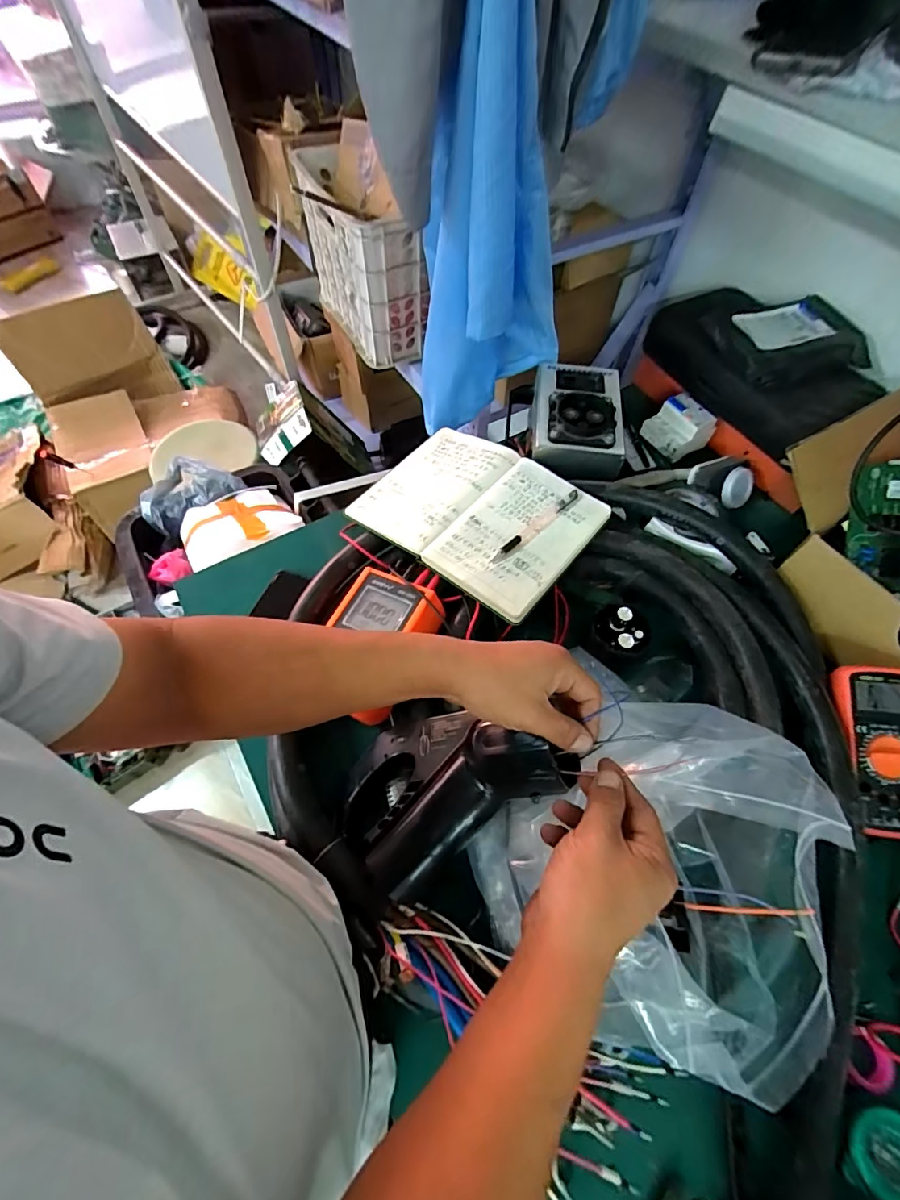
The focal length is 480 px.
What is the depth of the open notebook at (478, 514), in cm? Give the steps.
Edge pixels: (402, 461), (566, 570)
True size ≈ 25.6 cm
Apparent size = √((566 − 402)² + (570 − 461)²) = 197 px
Distance = focal length × true size ÷ apparent size = 480 × 25.6 ÷ 197 = 62.4 cm
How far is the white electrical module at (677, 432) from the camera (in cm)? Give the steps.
Edge pixels: (656, 451), (701, 406)
True size ≈ 10.3 cm
Apparent size = √((701 − 656)² + (451 − 406)²) = 64 px
Distance = focal length × true size ÷ apparent size = 480 × 10.3 ÷ 64 = 77.2 cm
